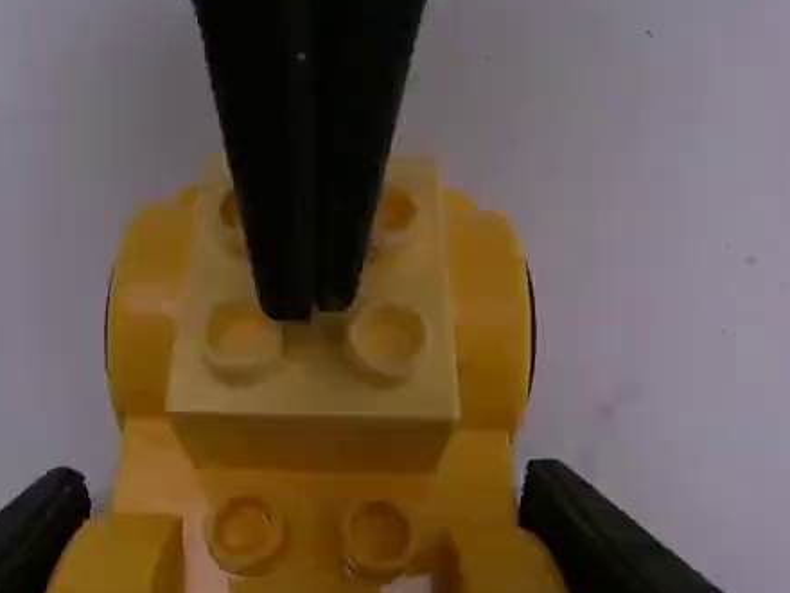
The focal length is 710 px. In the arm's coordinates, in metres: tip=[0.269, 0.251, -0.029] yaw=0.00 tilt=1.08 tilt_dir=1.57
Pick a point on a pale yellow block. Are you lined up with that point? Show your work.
Pale yellow block: pixel (316, 374)
Going straight down, the gripper lands at: (312, 505)
Error right in the picture: about 0.001 m
Error up in the picture: about 0.004 m
Picture right, in the arm's axes = (cos(yaw), sin(yaw)) = (cos(0.00), sin(0.00)) = (1.000, 0.000)
Picture up, in the arm's axes = (-sin(yaw), cos(yaw)) = (0.000, 1.000)
Move = error right * picture right + error up * picture up = 0.001 * (1.000, 0.000) + 0.004 * (0.000, 1.000) = (0.001, 0.004) m
Goal = tip + move = (0.269, 0.251) + (0.001, 0.004) = (0.270, 0.255) m
Distance to move = sqrt(0.001^2 + 0.004^2) = 0.004 m
Lined up (within 0.02 m)? 0.004 < 0.02, so yes
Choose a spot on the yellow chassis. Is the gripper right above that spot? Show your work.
Yellow chassis: pixel (316, 500)
Going straight down, the gripper lands at: (312, 505)
Error right in the picture: about 0.001 m
Error up in the picture: about -0.003 m
Picture right, in the arm's axes = (cos(yaw), sin(yaw)) = (cos(0.00), sin(0.00)) = (1.000, 0.000)
Picture up, in the arm's axes = (-sin(yaw), cos(yaw)) = (0.000, 1.000)
Move = error right * picture right + error up * picture up = 0.001 * (1.000, 0.000) + (-0.003) * (0.000, 1.000) = (0.001, -0.003) m
Goal = tip + move = (0.269, 0.251) + (0.001, -0.003) = (0.270, 0.248) m
Distance to move = sqrt(0.001^2 + (-0.003)^2) = 0.003 m
Lined up (within 0.02 m)? 0.003 < 0.02, so yes
